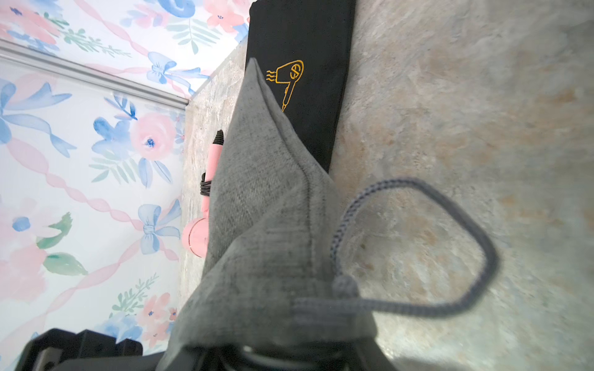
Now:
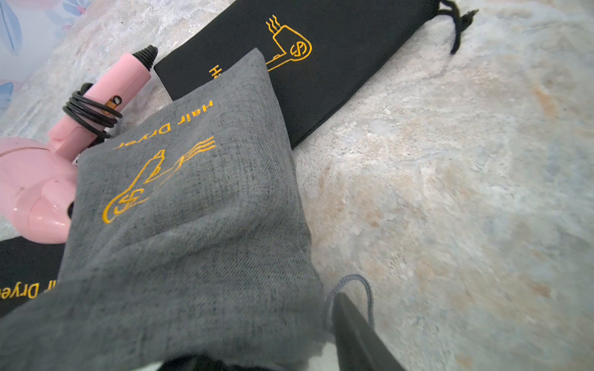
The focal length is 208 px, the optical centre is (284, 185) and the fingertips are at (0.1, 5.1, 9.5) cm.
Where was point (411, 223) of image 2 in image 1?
[418, 122]
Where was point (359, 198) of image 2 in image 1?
[372, 132]
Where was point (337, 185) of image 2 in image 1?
[354, 133]
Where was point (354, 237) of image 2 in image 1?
[380, 161]
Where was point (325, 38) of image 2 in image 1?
[304, 50]
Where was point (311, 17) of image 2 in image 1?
[288, 48]
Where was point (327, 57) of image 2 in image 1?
[313, 58]
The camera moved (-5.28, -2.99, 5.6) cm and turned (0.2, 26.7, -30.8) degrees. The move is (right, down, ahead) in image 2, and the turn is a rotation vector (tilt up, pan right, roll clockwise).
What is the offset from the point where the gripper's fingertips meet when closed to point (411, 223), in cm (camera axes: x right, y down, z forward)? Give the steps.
In image 1: (418, 122)
Lens distortion: small
Corrected for the turn = (418, 122) rotated by (-0.2, -26.7, 30.8) degrees = (320, 175)
Parallax in x = 320 − 411 = -91 px
Pixels from centre = 320 − 284 = 36 px
Depth = (focal length × move right − pixels from centre × move ahead) ÷ parallax = (208 × (-5.28) − 36 × 5.6) ÷ (-91) = (-1098.24 − 201.6) ÷ (-91) = -1299.84 ÷ (-91) = 14.3 cm
Right of the camera ≈ 8.8 cm
Down from the camera ≈ 2.4 cm
Offset = (right, down, depth) − fingertips = (8.8, 2.4, 14.3) − (0.1, 5.1, 9.5) = (8.7, -2.7, 4.8) cm
Would the fingertips close on that exact spot? no
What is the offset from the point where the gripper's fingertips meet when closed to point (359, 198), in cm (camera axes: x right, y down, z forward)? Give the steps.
In image 1: (372, 132)
Lens distortion: small
Corrected for the turn = (372, 132) rotated by (-0.2, -26.7, 30.8) degrees = (287, 161)
Parallax in x = 287 − 359 = -72 px
Pixels from centre = 287 − 284 = 3 px
Depth = (focal length × move right − pixels from centre × move ahead) ÷ parallax = (208 × (-5.28) − 3 × 5.6) ÷ (-72) = (-1098.24 − 16.8) ÷ (-72) = -1115.04 ÷ (-72) = 15.5 cm
Right of the camera = (x − centre x) × depth ÷ focal length = (359 − 284) × 15.5 ÷ 208 = 5.6 cm
Down from the camera = (y − centre y) × depth ÷ focal length = (198 − 185) × 15.5 ÷ 208 = 1.0 cm
Offset = (right, down, depth) − fingertips = (5.6, 1.0, 15.5) − (0.1, 5.1, 9.5) = (5.5, -4.1, 6.0) cm
Would the fingertips close on that exact spot? no
